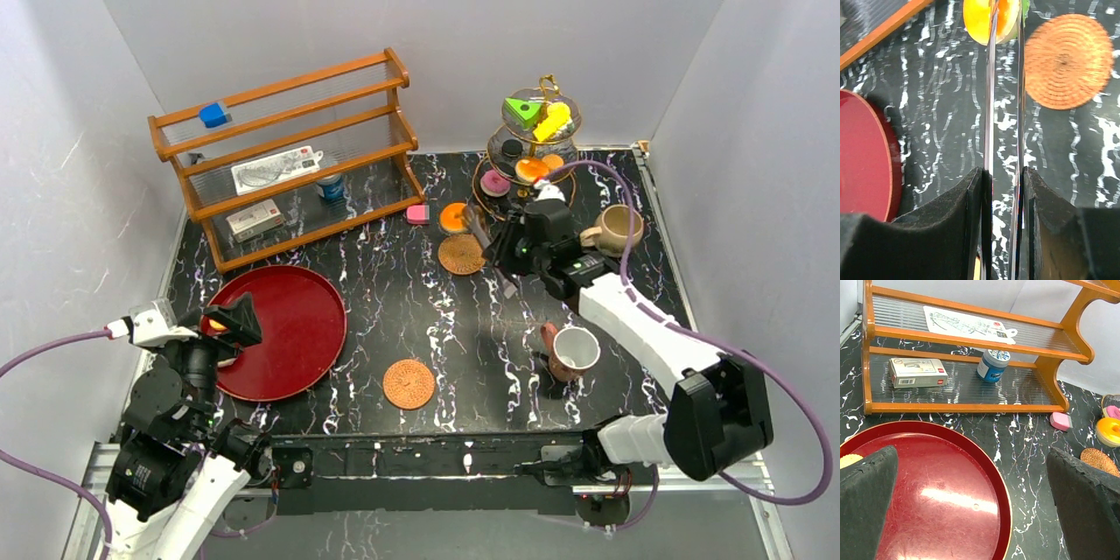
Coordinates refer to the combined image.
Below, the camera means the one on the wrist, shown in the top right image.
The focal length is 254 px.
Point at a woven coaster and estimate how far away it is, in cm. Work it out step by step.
Pixel: (1069, 62)
Opposite edges: (1025, 62), (1113, 62)
Apparent size = 1113 − 1025 = 88 px
Physical size ≈ 10.1 cm
Distance = focal length × physical size ÷ apparent size = 254 × 10.1 ÷ 88 = 29.2 cm
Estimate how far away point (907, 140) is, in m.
0.404
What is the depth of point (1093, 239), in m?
0.034
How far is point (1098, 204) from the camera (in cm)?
27.4
